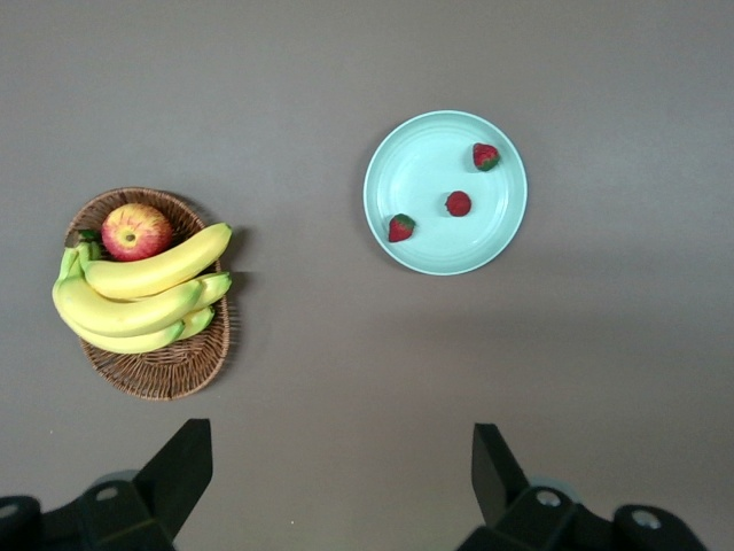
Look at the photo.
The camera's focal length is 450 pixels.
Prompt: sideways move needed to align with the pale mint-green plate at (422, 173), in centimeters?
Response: 7.5 cm right.

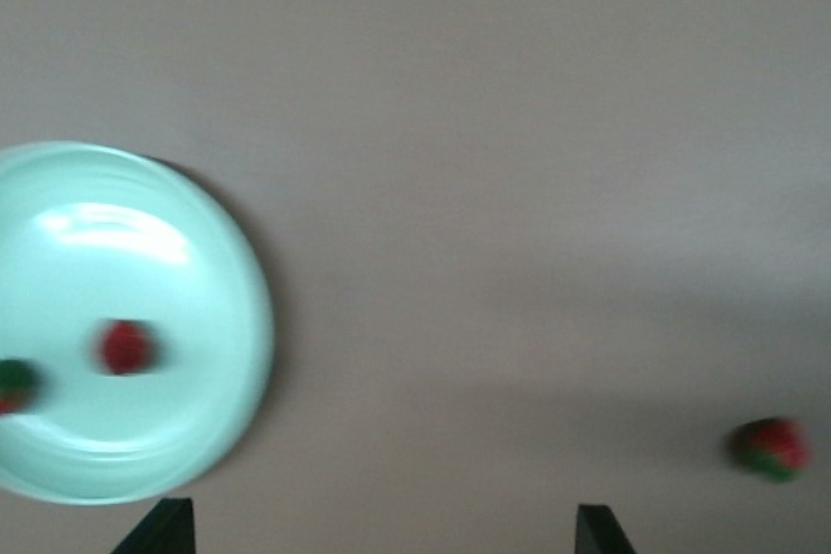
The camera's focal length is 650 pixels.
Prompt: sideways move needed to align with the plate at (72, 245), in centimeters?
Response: 19.0 cm left.

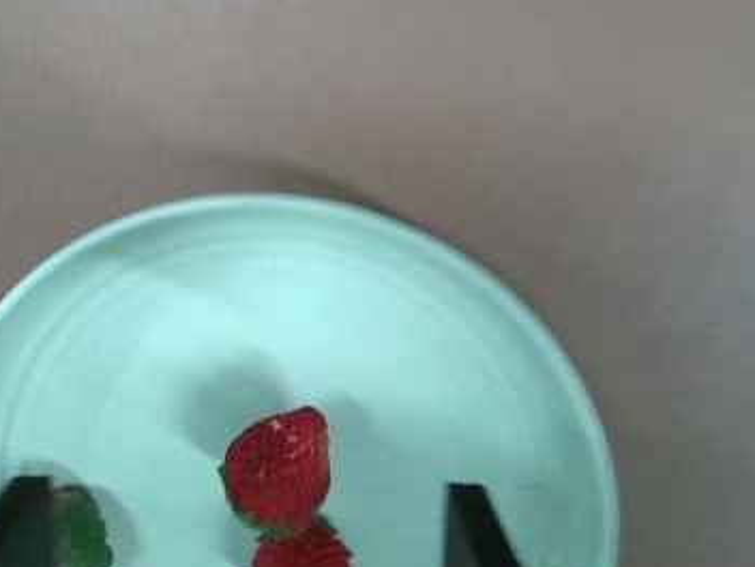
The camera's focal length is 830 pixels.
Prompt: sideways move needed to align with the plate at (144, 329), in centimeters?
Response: 3.6 cm left.

